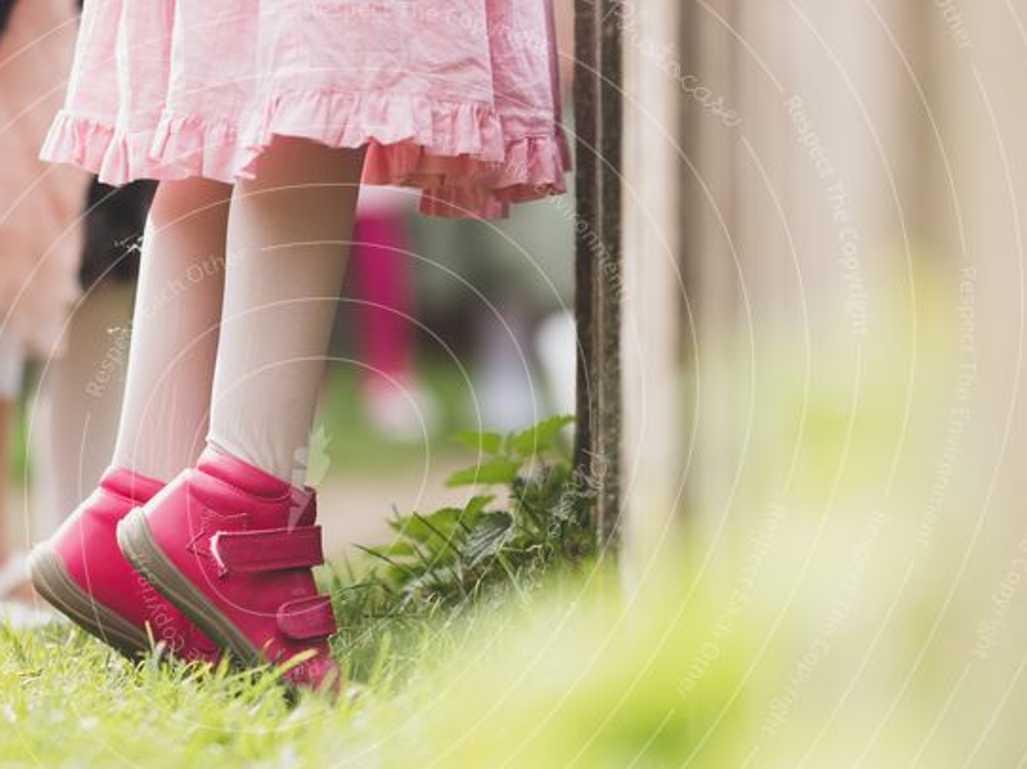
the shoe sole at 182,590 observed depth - 4.8 ft.
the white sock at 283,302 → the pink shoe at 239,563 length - 0.5 ft.
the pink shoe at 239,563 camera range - 4.8 ft.
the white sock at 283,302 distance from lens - 4.8 ft.
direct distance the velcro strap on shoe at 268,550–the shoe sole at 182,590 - 0.2 ft.
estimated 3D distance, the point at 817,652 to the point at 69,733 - 1.4 ft.
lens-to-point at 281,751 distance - 4.5 ft.
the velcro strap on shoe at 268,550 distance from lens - 4.8 ft.
